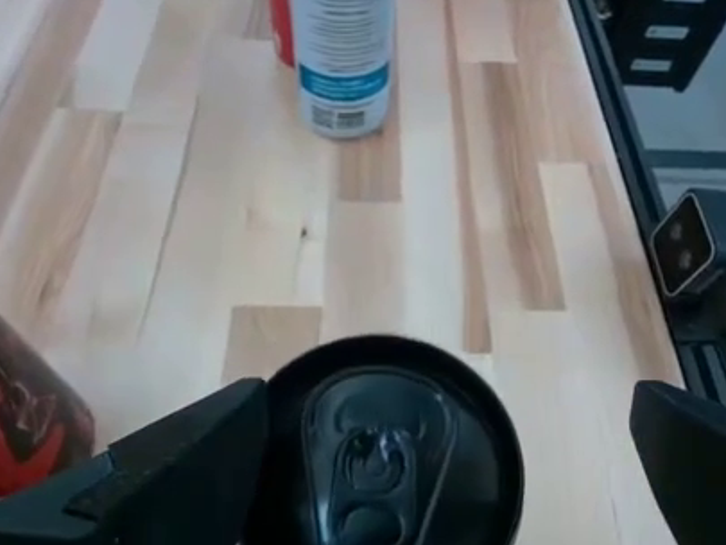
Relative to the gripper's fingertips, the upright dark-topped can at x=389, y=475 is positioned one centimetre to the left, two centimetres down and zero centimetres forward.
